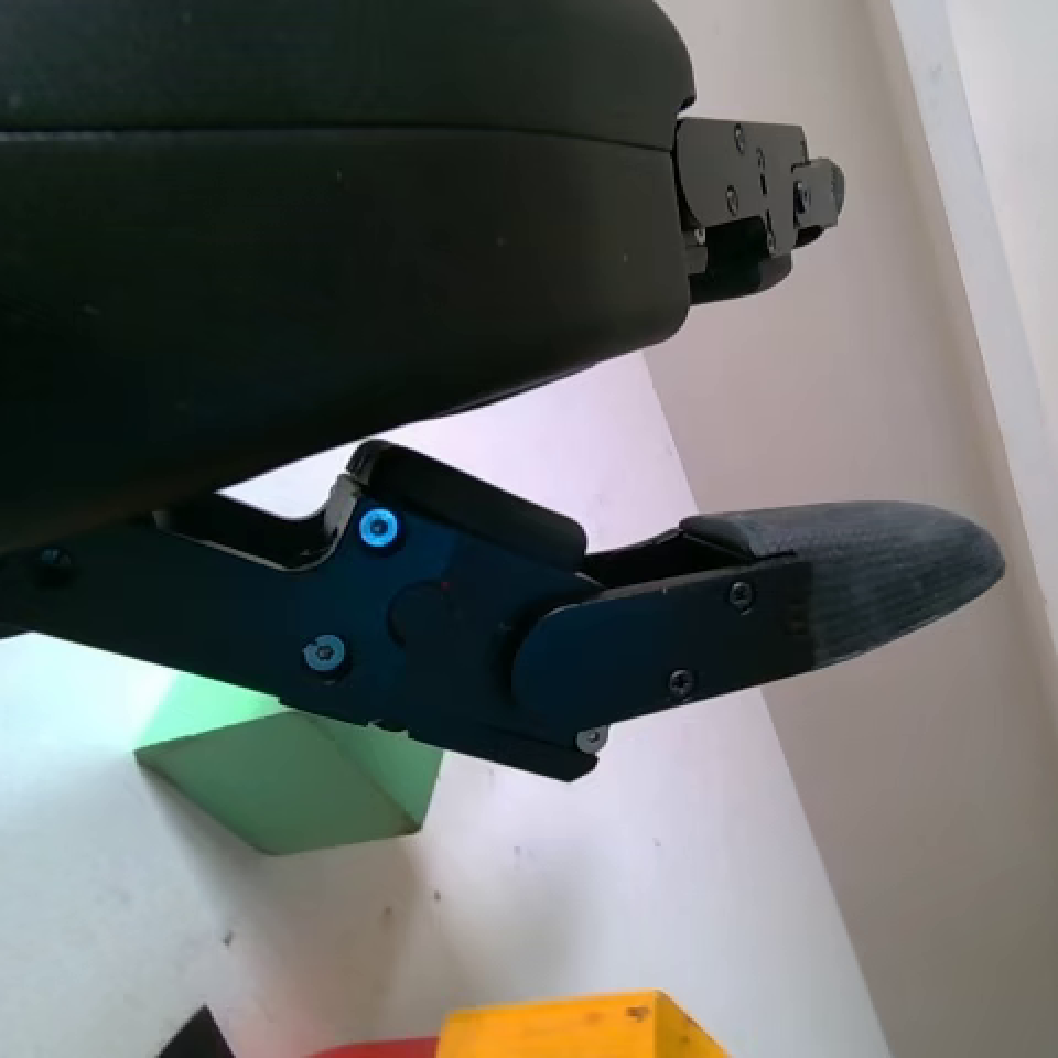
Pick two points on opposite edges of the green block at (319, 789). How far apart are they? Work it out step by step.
Actual span ≈ 5.9 cm
Endpoints: (142, 740), (425, 819)
Span in pixels = √((425 − 142)² + (819 − 740)²) = 294 px
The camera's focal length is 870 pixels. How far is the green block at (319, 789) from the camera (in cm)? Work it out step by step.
Distance = focal length × actual span ÷ span in pixels = 870 × 5.9 ÷ 294 = 17.5 cm
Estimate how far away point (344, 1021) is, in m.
0.205
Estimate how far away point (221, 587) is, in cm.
7.6
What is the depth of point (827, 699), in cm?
64.7
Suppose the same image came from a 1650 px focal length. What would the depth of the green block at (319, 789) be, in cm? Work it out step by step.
Distance = focal length × actual span ÷ span in pixels = 1650 × 5.9 ÷ 294 = 33.1 cm
